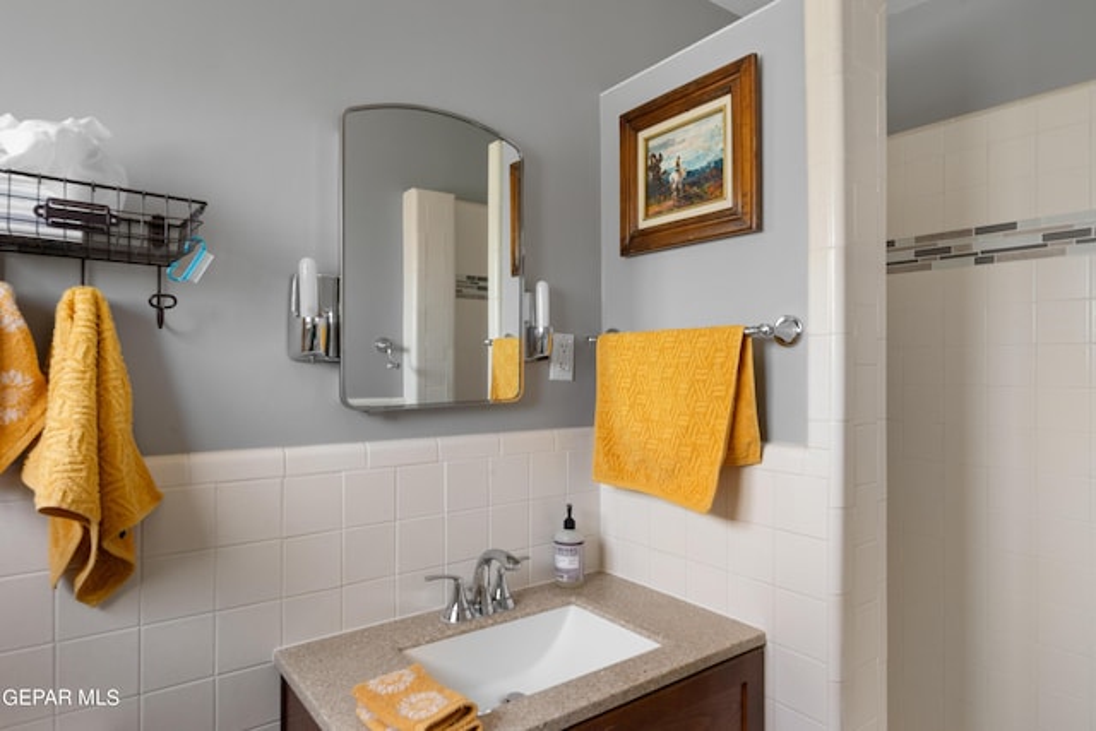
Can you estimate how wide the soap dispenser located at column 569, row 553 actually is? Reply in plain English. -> Edge to edge, the soap dispenser located at column 569, row 553 spans 0.2 feet.
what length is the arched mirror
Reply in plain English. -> The length of the arched mirror is about 2.1 feet.
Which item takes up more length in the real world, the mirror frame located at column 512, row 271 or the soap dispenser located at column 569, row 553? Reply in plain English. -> Of the mirror frame located at column 512, row 271 and the soap dispenser located at column 569, row 553, the one you would call bigger is the mirror frame.
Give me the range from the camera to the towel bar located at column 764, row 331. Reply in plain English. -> The towel bar located at column 764, row 331 has a depth from the camera of 5.1 feet.
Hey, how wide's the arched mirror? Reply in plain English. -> Width-wise, the arched mirror comes in at 1.2 feet.
